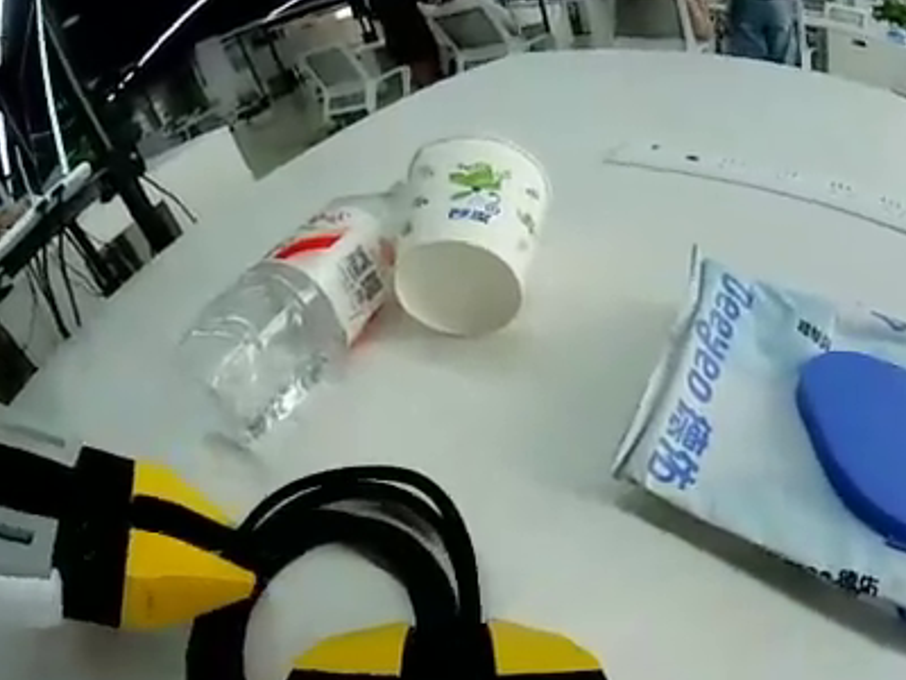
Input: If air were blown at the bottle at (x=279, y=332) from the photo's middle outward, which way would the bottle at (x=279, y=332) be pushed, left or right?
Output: Left.
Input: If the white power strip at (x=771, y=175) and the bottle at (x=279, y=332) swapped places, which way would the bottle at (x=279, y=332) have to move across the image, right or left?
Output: Right.
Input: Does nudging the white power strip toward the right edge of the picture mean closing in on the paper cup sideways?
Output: No.
